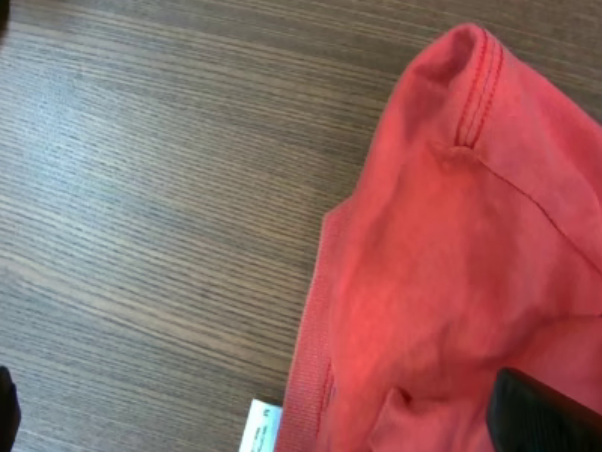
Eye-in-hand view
### does the red cloth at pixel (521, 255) fall within 6 centimetres of gripper tips
Answer yes or no.
no

